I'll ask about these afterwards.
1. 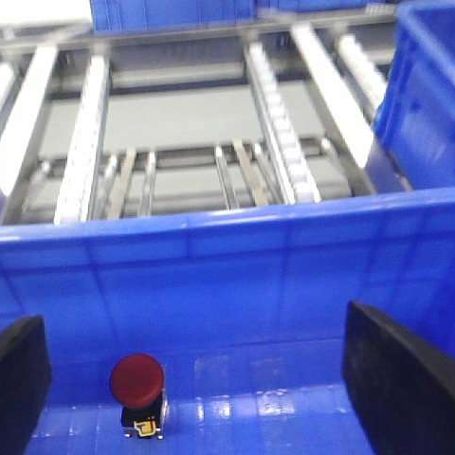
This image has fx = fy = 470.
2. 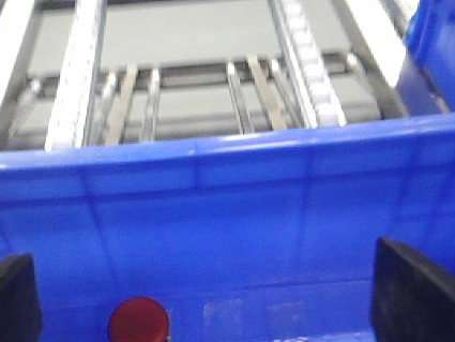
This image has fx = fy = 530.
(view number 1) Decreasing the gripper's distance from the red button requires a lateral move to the left.
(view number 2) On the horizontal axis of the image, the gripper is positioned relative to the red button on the right.
